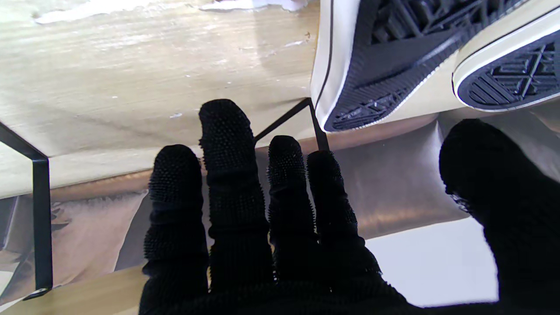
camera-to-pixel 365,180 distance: 47.2 cm
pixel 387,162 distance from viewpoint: 48.0 cm
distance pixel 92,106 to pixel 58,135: 8.1 cm
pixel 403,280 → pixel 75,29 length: 54.2 cm
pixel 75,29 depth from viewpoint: 12.0 cm
